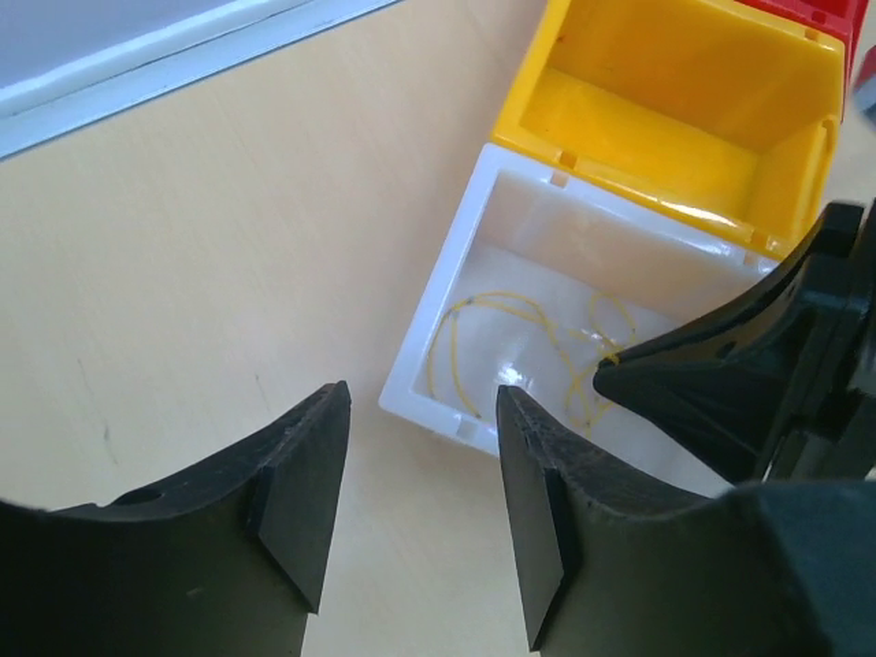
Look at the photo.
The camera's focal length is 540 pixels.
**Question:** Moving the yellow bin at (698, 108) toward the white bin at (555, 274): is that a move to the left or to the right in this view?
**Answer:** left

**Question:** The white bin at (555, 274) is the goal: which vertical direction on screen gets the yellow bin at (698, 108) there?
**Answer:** down

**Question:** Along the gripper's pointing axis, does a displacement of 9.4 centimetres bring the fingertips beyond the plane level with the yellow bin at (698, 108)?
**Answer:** no

